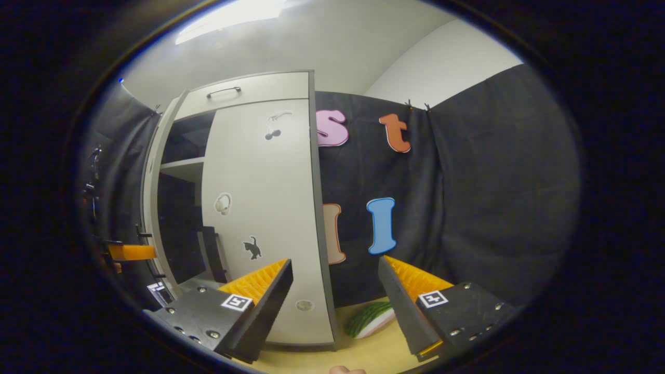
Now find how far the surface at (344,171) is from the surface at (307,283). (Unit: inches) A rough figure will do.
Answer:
I get 23 inches.
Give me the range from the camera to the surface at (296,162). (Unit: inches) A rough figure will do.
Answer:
13 inches or so.
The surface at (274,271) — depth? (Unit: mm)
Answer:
Roughly 119 millimeters.
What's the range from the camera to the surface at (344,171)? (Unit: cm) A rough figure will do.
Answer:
I'd say 77 centimeters.
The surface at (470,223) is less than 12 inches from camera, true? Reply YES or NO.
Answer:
NO
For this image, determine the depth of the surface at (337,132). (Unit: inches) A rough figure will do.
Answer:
The camera is 30 inches from the surface at (337,132).
